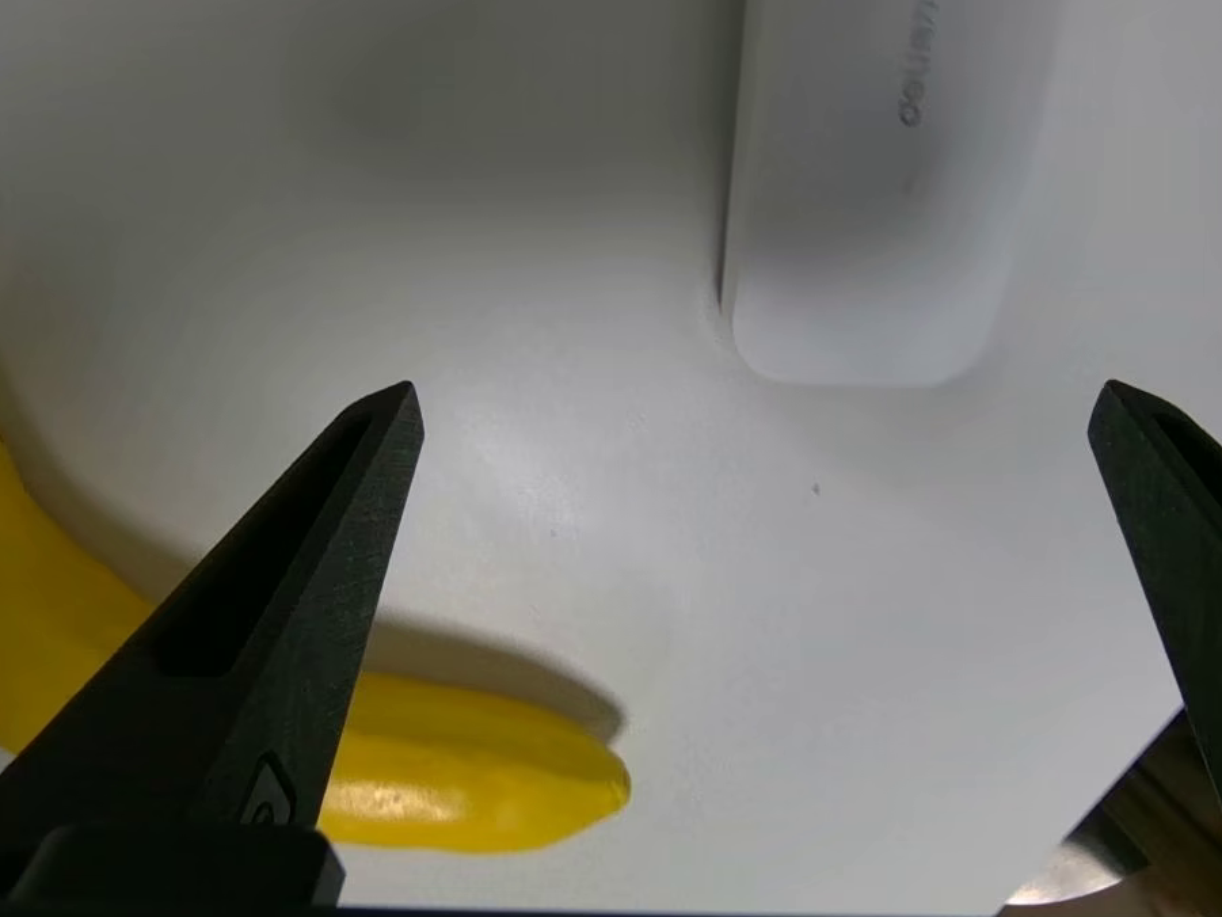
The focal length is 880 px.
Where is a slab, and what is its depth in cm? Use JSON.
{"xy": [880, 172], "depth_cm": 18.1}
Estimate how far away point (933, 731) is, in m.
0.271
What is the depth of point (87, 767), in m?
0.064
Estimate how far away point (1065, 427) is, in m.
0.246
